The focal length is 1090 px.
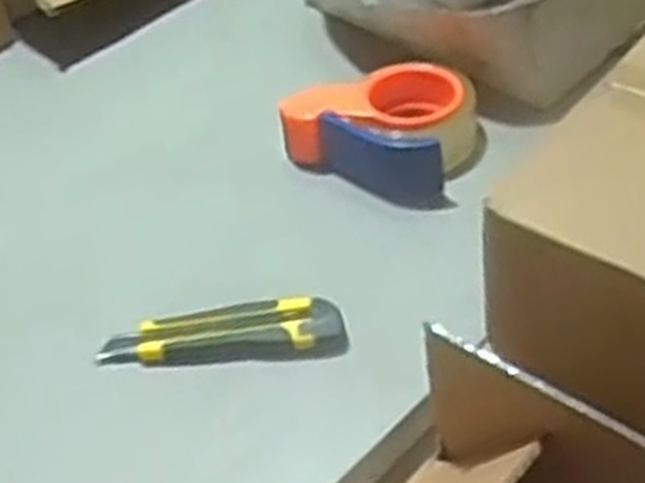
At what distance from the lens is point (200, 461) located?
691mm

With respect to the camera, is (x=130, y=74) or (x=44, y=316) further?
(x=130, y=74)

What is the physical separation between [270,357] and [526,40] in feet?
1.094

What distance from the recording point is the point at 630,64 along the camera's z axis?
0.645 meters

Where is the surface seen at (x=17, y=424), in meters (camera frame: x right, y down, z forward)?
(-0.204, 0.123, 0.733)

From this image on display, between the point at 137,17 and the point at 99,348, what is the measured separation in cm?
43.3

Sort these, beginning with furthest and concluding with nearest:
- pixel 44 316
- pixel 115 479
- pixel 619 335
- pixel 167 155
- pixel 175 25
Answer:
1. pixel 175 25
2. pixel 167 155
3. pixel 44 316
4. pixel 115 479
5. pixel 619 335

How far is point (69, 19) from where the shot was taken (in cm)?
106.3

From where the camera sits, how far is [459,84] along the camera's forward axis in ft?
2.818

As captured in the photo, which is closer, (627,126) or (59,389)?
(627,126)

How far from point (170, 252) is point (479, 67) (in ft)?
0.966

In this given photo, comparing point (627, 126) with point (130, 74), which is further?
point (130, 74)

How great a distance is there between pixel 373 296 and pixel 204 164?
0.590ft

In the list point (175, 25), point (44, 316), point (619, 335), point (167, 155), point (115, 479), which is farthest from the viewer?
point (175, 25)

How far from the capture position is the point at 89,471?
70.4cm

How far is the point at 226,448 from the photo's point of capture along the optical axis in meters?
0.694

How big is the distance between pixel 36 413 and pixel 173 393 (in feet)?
0.309

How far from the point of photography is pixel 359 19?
3.092ft

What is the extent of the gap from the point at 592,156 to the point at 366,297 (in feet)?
0.780

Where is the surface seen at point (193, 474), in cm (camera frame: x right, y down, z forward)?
(-8.1, 14.7, 68.6)

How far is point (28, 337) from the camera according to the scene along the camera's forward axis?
0.775 m

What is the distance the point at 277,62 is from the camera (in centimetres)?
96.1

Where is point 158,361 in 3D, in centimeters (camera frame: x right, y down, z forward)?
(-11.1, 8.1, 73.6)
